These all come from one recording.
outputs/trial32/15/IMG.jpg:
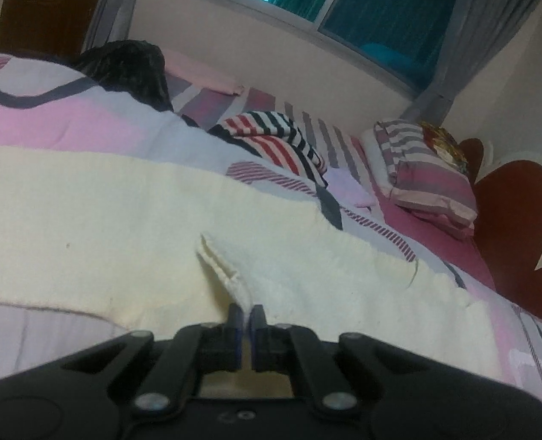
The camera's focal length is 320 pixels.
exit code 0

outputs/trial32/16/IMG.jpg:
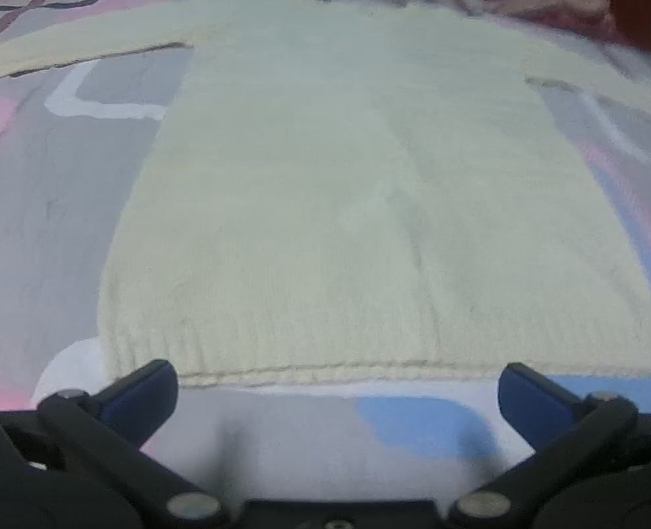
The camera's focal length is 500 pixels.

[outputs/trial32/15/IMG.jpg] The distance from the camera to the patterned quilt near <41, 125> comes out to 21.9 cm.
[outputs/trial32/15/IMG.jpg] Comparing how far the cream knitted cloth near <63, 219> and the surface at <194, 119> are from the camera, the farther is the surface at <194, 119>.
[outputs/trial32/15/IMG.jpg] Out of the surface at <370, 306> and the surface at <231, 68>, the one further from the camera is the surface at <231, 68>.
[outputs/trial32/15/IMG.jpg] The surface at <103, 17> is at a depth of 126.7 cm.
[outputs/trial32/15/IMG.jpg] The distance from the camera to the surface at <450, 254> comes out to 119.2 cm.
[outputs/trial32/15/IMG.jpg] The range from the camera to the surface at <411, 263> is 34.4 cm.
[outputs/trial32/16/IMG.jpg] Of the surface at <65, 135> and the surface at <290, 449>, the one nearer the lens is the surface at <290, 449>.
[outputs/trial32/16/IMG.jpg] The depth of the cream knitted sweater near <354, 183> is 34.1 cm.
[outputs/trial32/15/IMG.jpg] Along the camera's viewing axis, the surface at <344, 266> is 27.4 cm out.
